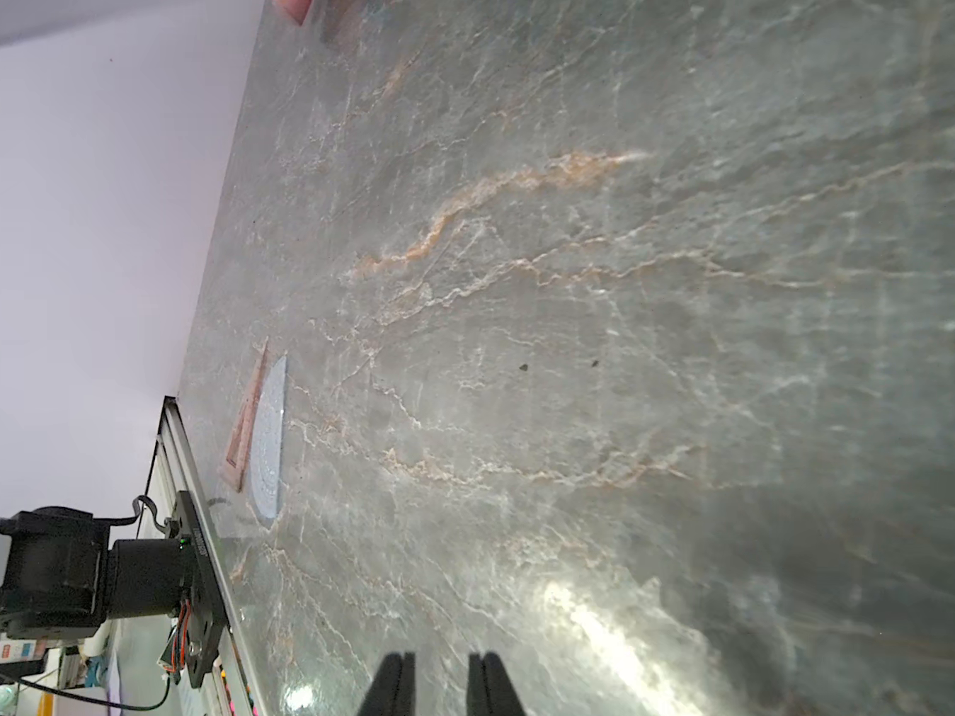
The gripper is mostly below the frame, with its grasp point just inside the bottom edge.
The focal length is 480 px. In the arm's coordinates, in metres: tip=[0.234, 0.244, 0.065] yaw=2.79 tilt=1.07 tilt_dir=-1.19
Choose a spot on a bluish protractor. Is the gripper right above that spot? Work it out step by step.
Bluish protractor: pixel (267, 442)
Where the gripper would land: (598, 648)
Error right in the picture ~ -0.255 m
Error up in the picture ~ 0.089 m
Picture right, in the arm's axes = (cos(yaw), sin(yaw)) = (cos(2.79), sin(2.79)) = (-0.939, 0.344)
Picture up, in the arm's axes = (-sin(yaw), cos(yaw)) = (-0.344, -0.939)
Move = error right * picture right + error up * picture up = -0.255 * (-0.939, 0.344) + 0.089 * (-0.344, -0.939) = (0.209, -0.171) m
Goal = tip + move = (0.234, 0.244) + (0.209, -0.171) = (0.443, 0.073) m
Length of the move = sqrt(0.209**2 + (-0.171)**2) = 0.270 m
Lined up (within 0.02 m)? 0.270 >= 0.02, so no
